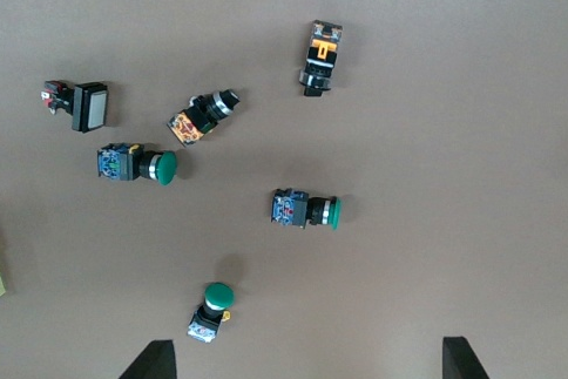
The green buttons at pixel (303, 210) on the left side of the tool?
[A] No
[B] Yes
B
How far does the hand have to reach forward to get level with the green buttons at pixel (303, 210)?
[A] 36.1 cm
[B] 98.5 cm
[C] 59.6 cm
A
